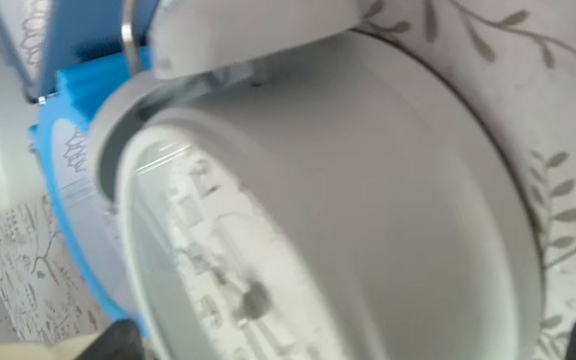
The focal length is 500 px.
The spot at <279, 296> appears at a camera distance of 13.5 centimeters.
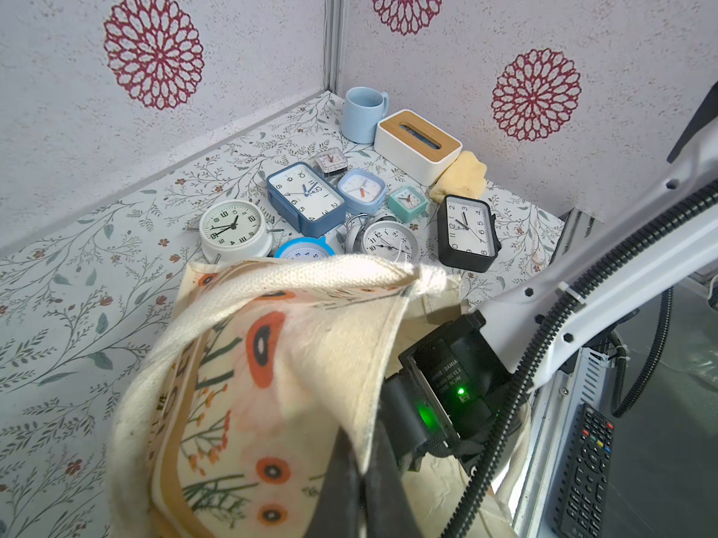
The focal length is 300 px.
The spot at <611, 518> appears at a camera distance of 36.6 centimeters.
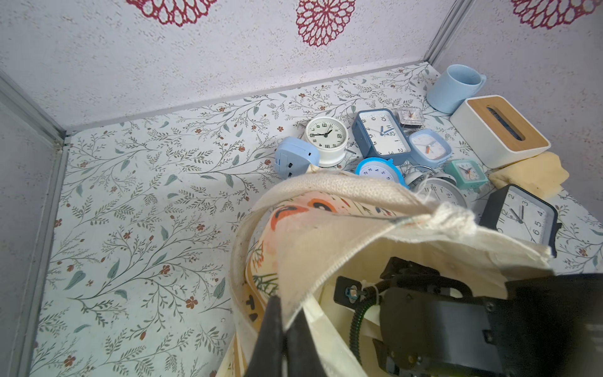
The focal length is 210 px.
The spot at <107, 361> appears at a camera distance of 31.3 centimeters.
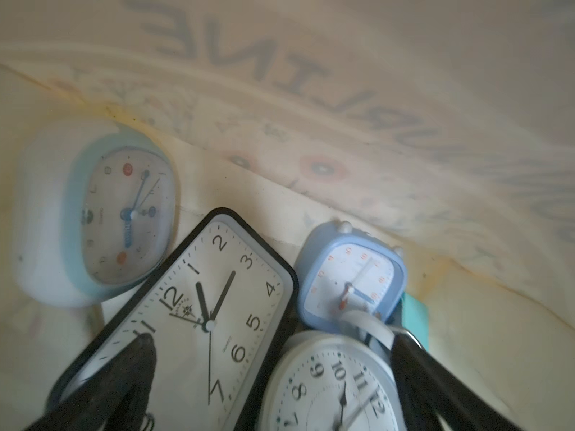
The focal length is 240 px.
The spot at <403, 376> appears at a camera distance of 9.1 centimeters.
